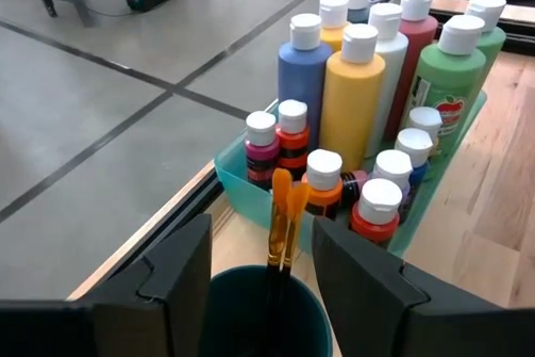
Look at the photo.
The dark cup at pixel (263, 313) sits 5.0 inches from the gripper's fingertips.
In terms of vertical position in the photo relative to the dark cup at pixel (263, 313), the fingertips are further up.
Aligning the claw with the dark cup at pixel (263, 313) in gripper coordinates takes 0.3 inches to the right and 3.9 inches down.
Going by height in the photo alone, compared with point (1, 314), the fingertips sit higher.
